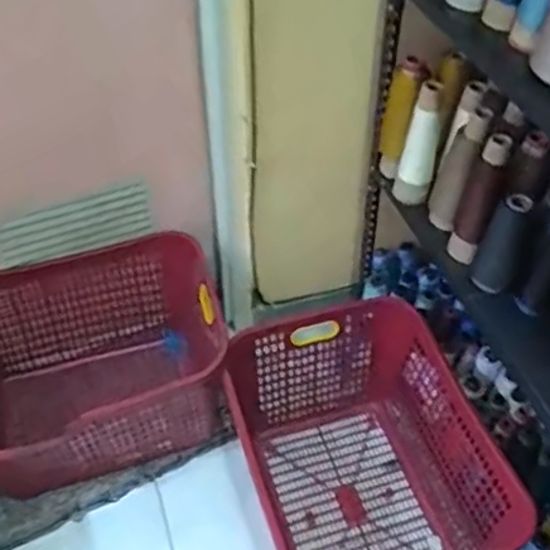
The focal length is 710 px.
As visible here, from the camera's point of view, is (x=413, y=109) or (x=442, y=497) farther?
(x=442, y=497)

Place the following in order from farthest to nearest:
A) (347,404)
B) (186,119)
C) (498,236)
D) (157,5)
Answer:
1. (347,404)
2. (186,119)
3. (498,236)
4. (157,5)

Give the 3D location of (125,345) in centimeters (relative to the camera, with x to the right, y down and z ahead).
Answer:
(-34.1, 16.0, 163.1)

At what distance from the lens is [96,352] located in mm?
1624

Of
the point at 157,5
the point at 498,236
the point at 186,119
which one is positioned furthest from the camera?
the point at 186,119

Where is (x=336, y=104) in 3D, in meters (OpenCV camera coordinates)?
(0.131, -0.366, 1.531)

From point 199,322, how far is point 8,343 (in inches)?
16.26

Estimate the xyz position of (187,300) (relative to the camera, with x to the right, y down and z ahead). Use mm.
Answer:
(-197, 59, 1609)

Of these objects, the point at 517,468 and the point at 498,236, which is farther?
the point at 517,468

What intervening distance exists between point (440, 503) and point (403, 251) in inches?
21.55

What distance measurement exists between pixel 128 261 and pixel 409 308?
593 mm

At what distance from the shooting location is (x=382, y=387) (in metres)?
1.528

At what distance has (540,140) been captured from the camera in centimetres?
108.6

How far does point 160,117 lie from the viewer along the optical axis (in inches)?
47.61

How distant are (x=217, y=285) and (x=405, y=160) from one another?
1.773ft

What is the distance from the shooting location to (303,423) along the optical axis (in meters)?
1.534

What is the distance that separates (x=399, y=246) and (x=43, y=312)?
789 mm

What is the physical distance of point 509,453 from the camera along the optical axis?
130.9 centimetres

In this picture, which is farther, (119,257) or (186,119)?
(119,257)

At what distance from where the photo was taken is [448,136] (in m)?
1.177

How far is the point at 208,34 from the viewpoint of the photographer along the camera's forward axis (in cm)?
124.3

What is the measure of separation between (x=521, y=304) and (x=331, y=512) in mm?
597

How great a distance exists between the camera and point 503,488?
1.228 m
